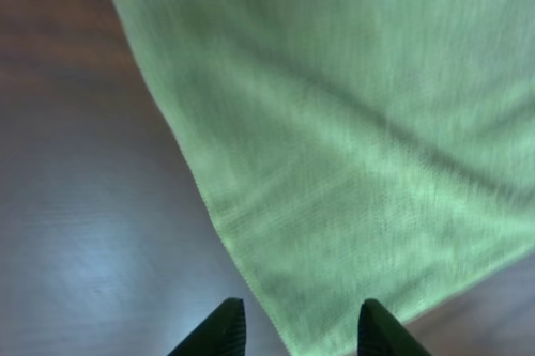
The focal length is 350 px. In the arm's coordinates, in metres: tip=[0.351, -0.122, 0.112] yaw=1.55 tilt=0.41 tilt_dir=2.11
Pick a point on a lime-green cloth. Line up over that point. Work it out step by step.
Lime-green cloth: at (376, 118)
Going straight down, the gripper lands at: (225, 201)
Error right in the picture ≈ 0.098 m
Error up in the picture ≈ 0.049 m
Picture right, in the arm's axes = (cos(yaw), sin(yaw)) = (cos(1.55), sin(1.55)) = (0.021, 1.000)
Picture up, in the arm's axes = (-sin(yaw), cos(yaw)) = (-1.000, 0.021)
Move = error right × picture right + error up × picture up = 0.098 × (0.021, 1.000) + 0.049 × (-1.000, 0.021) = (-0.047, 0.099) m
Goal = tip + move = (0.351, -0.122) + (-0.047, 0.099) = (0.304, -0.023) m
Distance to move = √((-0.047)² + 0.099²) = 0.110 m
Lined up already (within 0.02 m)? 0.110 ≥ 0.02, so no
